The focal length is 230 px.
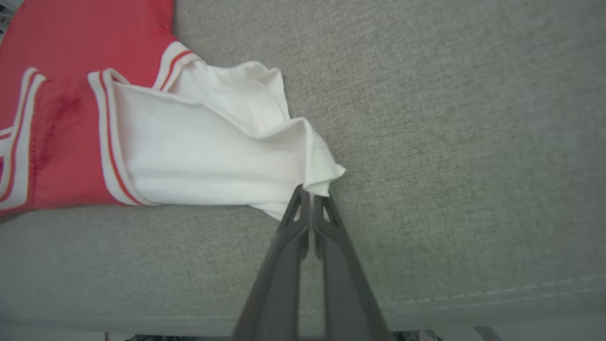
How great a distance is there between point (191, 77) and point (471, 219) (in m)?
0.14

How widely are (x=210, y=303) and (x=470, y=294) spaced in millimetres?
130

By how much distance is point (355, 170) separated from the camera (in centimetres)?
10.5

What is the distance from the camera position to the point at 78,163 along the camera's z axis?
145 mm

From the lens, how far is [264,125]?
0.11 meters

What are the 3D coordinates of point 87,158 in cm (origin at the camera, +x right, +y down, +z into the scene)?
(-13.6, -0.7, 14.3)

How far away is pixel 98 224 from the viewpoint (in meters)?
0.15

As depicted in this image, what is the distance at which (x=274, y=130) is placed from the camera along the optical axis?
0.339 ft

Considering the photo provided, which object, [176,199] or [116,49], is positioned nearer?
[176,199]

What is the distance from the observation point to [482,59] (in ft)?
0.29

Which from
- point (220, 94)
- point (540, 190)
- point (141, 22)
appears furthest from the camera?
point (141, 22)

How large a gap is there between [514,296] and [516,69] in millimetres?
88

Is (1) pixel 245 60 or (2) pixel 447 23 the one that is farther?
(1) pixel 245 60

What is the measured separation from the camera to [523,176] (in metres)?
0.09

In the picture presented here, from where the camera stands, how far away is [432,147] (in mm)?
95

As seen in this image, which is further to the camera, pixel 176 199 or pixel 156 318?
pixel 156 318

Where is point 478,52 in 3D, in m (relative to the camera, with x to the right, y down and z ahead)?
(0.069, -0.046, 0.088)

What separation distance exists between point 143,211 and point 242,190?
0.07m

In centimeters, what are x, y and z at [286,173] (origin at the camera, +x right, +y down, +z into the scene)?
(-0.7, 0.2, 10.9)

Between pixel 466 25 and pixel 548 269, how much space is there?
3.93 inches

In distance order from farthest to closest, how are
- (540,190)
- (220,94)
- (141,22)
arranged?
1. (141,22)
2. (220,94)
3. (540,190)

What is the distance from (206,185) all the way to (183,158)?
0.02 metres

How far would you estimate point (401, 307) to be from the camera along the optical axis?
10.1 centimetres
